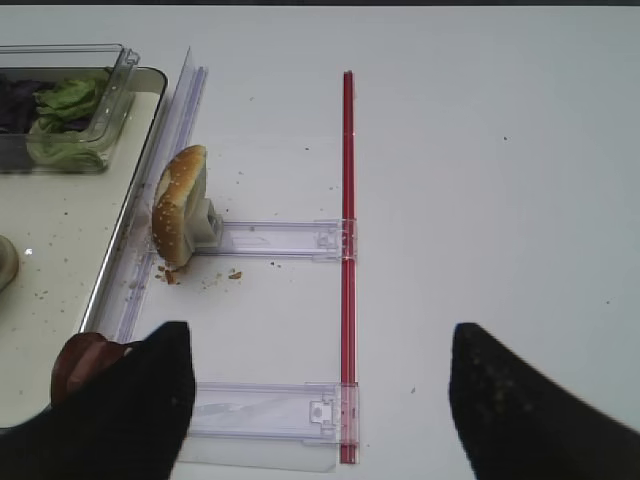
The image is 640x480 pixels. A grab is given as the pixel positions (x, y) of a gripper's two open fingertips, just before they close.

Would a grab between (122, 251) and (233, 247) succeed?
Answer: No

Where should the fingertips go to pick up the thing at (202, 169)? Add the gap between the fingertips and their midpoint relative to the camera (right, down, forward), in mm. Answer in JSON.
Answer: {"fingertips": [[146, 202], [221, 204]], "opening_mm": 56, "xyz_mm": [-104, -16, 366]}

